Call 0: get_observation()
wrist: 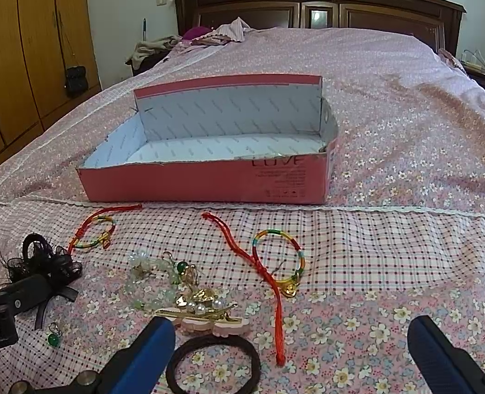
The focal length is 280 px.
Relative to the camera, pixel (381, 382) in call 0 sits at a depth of 109 mm.
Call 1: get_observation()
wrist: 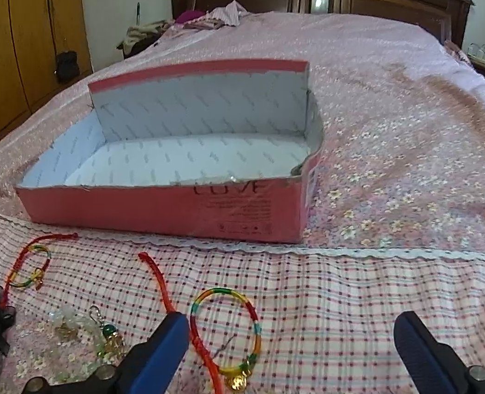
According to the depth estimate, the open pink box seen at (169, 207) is 178 mm from the camera.
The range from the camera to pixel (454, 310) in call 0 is 128 mm.
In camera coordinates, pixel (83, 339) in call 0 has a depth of 165 mm.
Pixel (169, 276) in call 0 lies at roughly 207 mm from the camera.
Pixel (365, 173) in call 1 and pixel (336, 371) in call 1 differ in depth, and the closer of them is pixel (336, 371) in call 1.
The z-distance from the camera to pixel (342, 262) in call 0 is 189 mm.
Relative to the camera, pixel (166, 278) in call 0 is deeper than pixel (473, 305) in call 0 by 79 mm.
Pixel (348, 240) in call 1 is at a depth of 179 mm.
